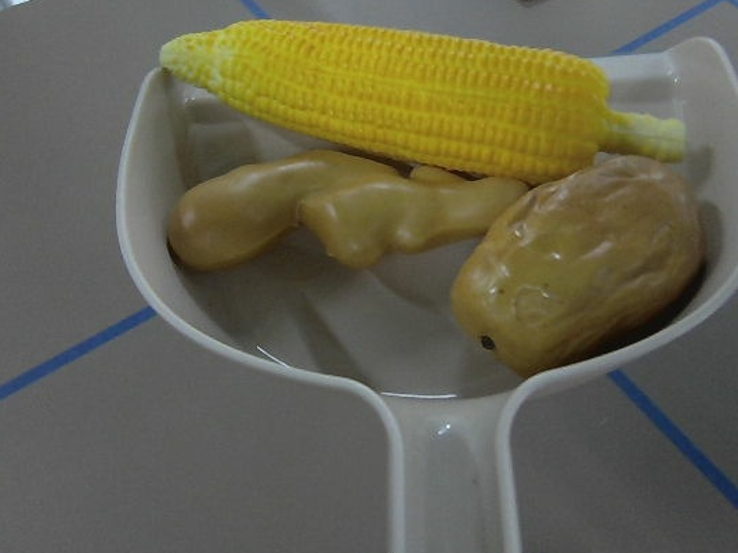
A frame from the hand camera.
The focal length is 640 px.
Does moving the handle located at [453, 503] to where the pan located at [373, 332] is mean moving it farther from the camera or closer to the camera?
Farther
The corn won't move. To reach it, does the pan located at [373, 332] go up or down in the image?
Up
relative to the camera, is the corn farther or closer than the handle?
Farther
